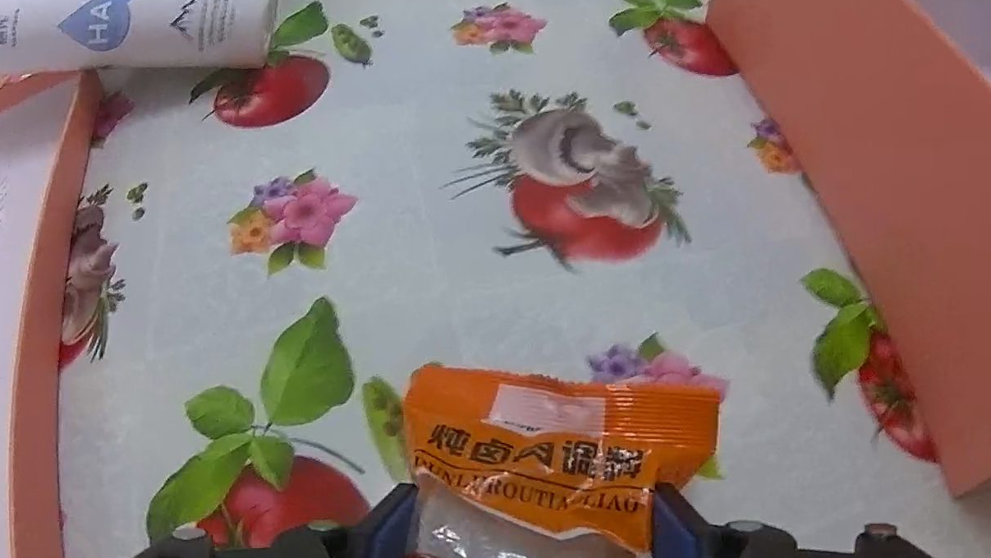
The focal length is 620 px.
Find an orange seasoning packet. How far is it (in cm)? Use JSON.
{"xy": [566, 459], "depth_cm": 14.8}
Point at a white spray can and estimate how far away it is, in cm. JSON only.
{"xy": [188, 17], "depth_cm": 25.2}
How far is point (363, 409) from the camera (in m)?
0.211
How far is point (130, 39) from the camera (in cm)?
24.7
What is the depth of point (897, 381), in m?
0.231
